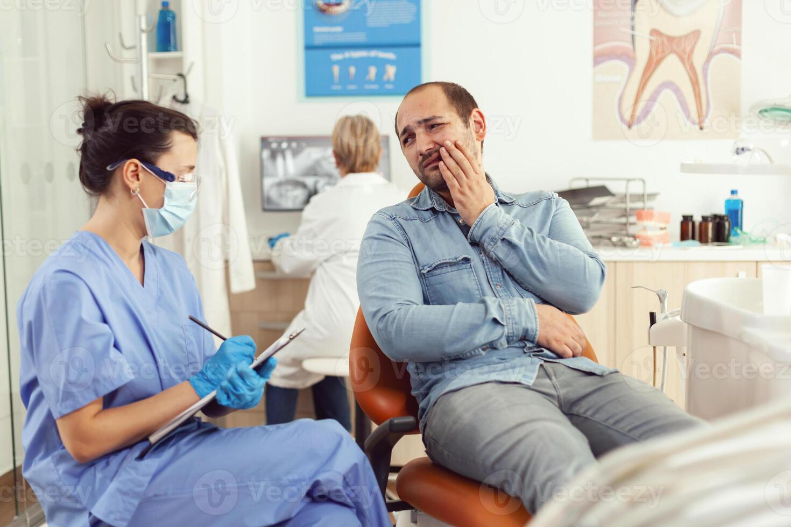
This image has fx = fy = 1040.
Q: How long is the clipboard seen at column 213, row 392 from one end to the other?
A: 1.0 ft
